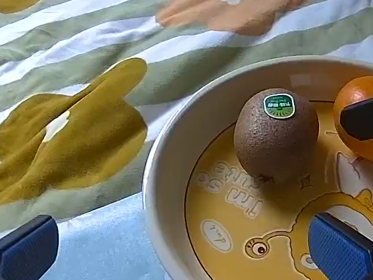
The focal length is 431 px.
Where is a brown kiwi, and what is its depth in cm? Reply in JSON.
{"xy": [276, 139], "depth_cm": 23.6}
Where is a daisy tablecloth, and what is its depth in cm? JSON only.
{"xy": [98, 271], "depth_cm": 23.3}
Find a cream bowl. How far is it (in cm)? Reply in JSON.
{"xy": [172, 150], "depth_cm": 25.4}
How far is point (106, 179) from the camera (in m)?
0.505
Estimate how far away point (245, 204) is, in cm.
24.5
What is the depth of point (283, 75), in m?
0.288
